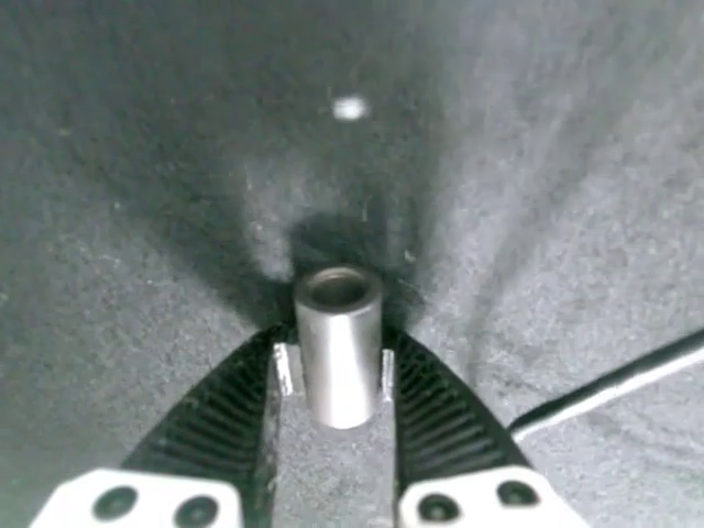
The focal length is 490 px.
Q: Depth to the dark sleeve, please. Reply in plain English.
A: Estimated at 4.4 in.
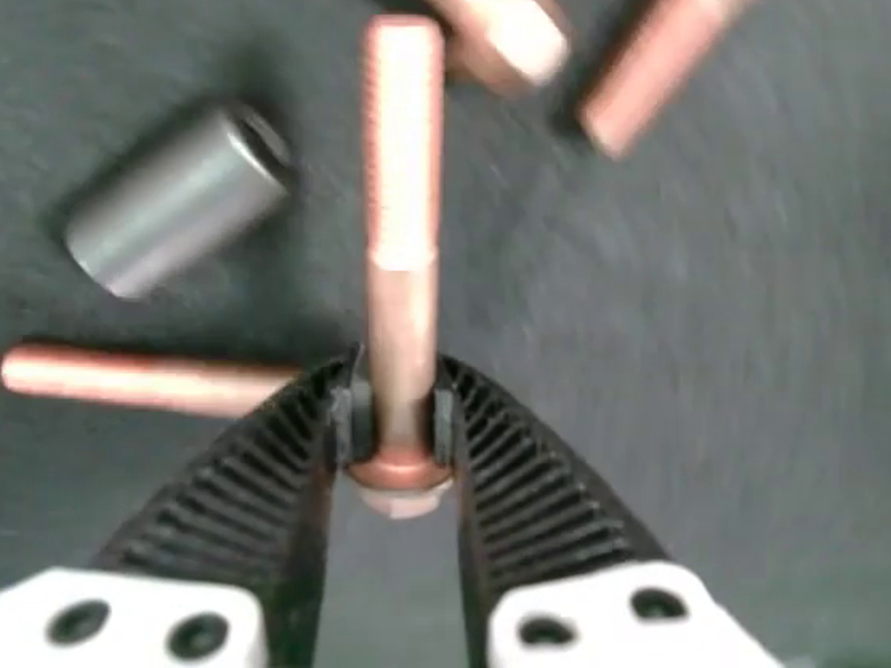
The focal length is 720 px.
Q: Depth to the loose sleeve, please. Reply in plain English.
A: Estimated at 4.4 in.
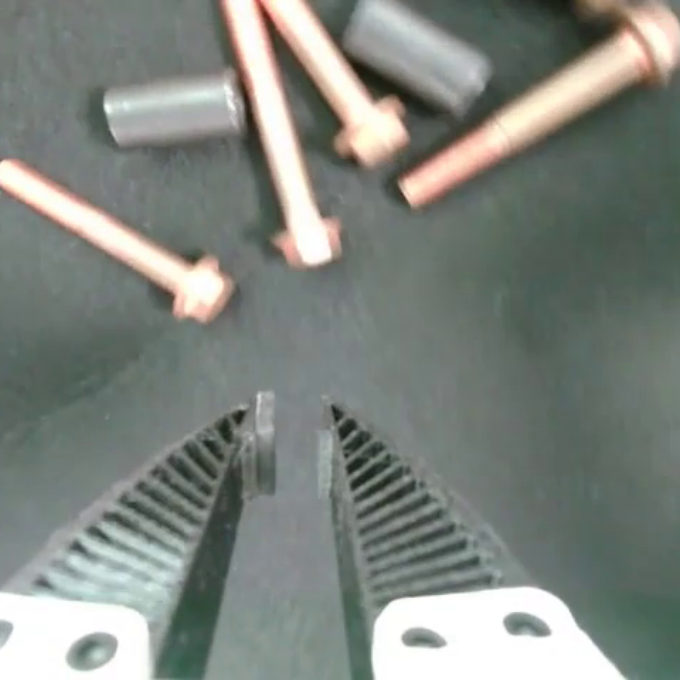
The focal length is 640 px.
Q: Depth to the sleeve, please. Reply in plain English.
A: Estimated at 6.6 in.
